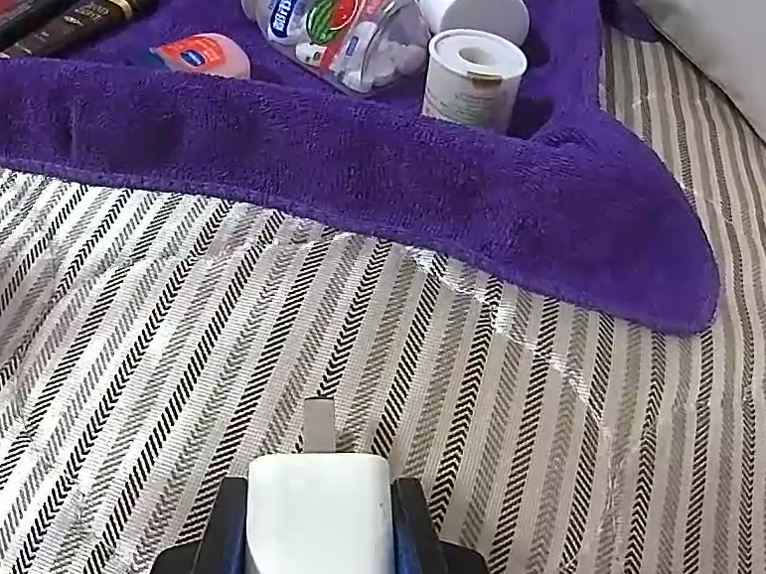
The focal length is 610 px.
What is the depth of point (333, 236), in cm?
16.8
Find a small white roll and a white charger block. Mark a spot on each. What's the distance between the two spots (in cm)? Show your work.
Small white roll: at (473, 69), depth ≈ 15.7 cm
White charger block: at (318, 512), depth ≈ 10.2 cm
Difference across the image ≈ 11.5 cm
Depth difference = 15.7 − 10.2 = 5.5 cm
Straight-line distance = √(difference across the image² + depth difference²) = √(11.5² + 5.5²) = 12.7 cm
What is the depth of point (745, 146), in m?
0.201
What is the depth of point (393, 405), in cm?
14.0
